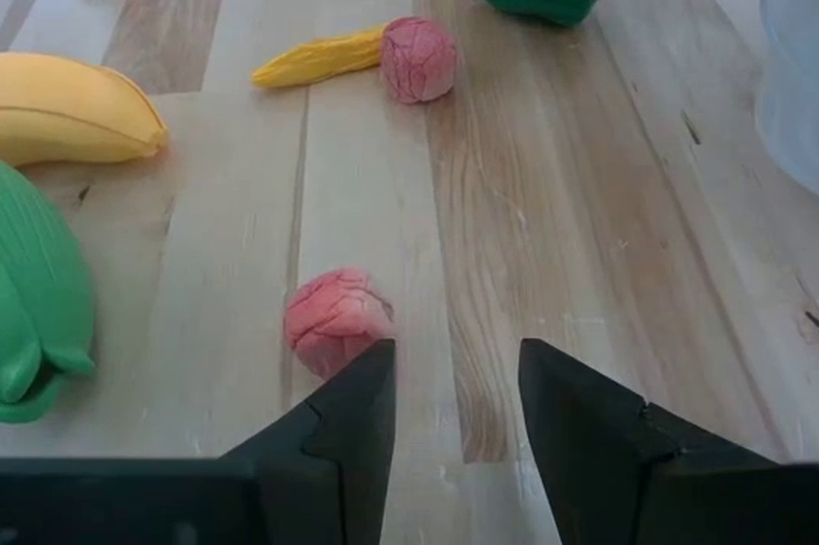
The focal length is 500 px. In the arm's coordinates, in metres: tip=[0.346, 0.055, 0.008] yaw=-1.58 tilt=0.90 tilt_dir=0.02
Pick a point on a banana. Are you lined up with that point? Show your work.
Banana: at (40, 107)
Spot straight below the gripper: (456, 394)
Error right in the image ≈ -0.129 m
Error up in the image ≈ 0.083 m
Image right, in the arm's axes = (cos(yaw), sin(yaw)) = (cos(-1.58), sin(-1.58)) = (-0.009, -1.000)
Image up, in the arm's axes = (-sin(yaw), cos(yaw)) = (1.000, -0.009)
Move = error right × image right + error up × image up = -0.129 × (-0.009, -1.000) + 0.083 × (1.000, -0.009) = (0.084, 0.128) m
Goal = tip + move = (0.346, 0.055) + (0.084, 0.128) = (0.430, 0.183) m
Distance to move = √(0.084² + 0.128²) = 0.153 m
Lined up (within 0.02 m)? 0.153 ≥ 0.02, so no
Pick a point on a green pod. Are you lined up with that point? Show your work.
Green pod: at (6, 343)
Spot straight below the gripper: (456, 394)
Error right in the image ≈ -0.102 m
Error up in the image ≈ 0.002 m
Image right, in the arm's axes = (cos(yaw), sin(yaw)) = (cos(-1.58), sin(-1.58)) = (-0.009, -1.000)
Image up, in the arm's axes = (-sin(yaw), cos(yaw)) = (1.000, -0.009)
Move = error right × image right + error up × image up = -0.102 × (-0.009, -1.000) + 0.002 × (1.000, -0.009) = (0.003, 0.102) m
Goal = tip + move = (0.346, 0.055) + (0.003, 0.102) = (0.349, 0.157) m
Distance to move = √(0.003² + 0.102²) = 0.102 m
Lined up (within 0.02 m)? 0.102 ≥ 0.02, so no
